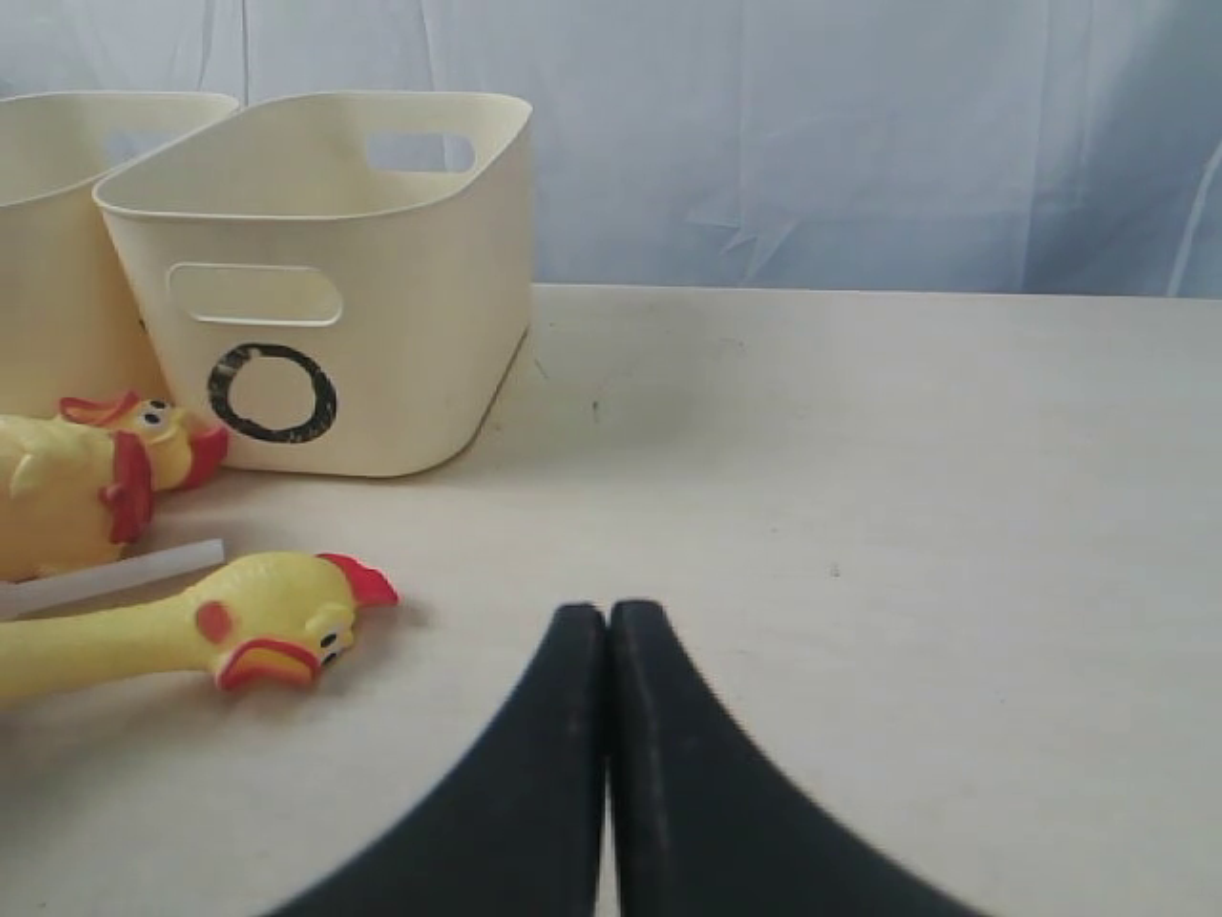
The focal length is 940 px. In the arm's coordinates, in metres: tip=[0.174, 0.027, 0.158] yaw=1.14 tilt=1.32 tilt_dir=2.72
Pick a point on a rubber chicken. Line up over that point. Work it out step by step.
Rubber chicken: at (270, 616)
Where the gripper would land: below the image
Error right in the image ~ -0.124 m
Error up in the image ~ 0.165 m
Image right, in the arm's axes = (cos(yaw), sin(yaw)) = (cos(1.14), sin(1.14)) = (0.418, 0.909)
Image up, in the arm's axes = (-sin(yaw), cos(yaw)) = (-0.909, 0.418)
Move = error right * image right + error up * image up = -0.124 * (0.418, 0.909) + 0.165 * (-0.909, 0.418) = (-0.202, -0.044) m
Target = tip + move = (0.174, 0.027) + (-0.202, -0.044) = (-0.028, -0.017) m
Length of the move = sqrt((-0.202)**2 + (-0.044)**2) = 0.207 m
Lined up already (within 0.02 m)? 0.207 >= 0.02, so no
